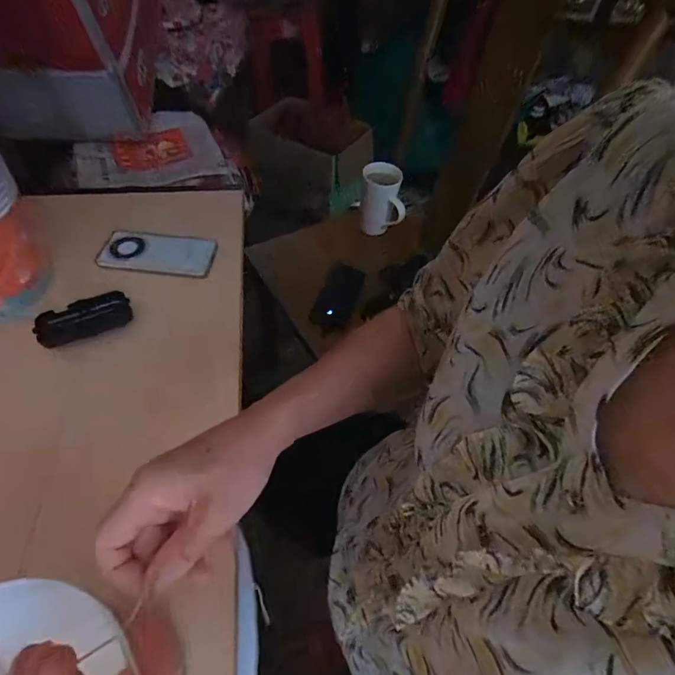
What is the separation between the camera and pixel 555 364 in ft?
0.718

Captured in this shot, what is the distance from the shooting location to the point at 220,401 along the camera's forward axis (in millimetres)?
774

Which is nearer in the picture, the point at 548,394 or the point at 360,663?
the point at 548,394

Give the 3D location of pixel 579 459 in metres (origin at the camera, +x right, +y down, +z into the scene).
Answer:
(0.119, 0.060, 0.208)

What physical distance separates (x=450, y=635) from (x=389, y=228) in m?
0.867

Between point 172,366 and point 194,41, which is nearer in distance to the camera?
point 172,366

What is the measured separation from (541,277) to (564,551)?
0.490 ft

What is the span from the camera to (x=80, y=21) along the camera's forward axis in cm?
73.2

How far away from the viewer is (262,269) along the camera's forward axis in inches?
34.34

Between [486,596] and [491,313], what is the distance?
16.7cm

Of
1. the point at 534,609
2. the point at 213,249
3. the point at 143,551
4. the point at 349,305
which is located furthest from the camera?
the point at 349,305

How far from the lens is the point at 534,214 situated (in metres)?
0.261

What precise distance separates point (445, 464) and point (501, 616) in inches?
3.40

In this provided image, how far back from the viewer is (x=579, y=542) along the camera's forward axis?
19.7cm

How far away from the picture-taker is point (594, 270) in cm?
22.9

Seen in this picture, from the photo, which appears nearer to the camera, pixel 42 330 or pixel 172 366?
pixel 42 330

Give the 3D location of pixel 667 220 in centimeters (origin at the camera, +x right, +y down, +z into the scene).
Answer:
(16.3, -5.8, 20.9)

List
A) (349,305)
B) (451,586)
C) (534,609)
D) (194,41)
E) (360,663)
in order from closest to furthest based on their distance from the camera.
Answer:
(534,609), (451,586), (360,663), (349,305), (194,41)

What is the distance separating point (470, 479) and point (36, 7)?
990 mm

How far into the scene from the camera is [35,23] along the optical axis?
29.88 inches

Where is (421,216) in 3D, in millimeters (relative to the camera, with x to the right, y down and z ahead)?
(199, -285, 999)

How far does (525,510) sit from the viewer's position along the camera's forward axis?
8.80 inches

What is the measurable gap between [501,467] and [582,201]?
0.161m
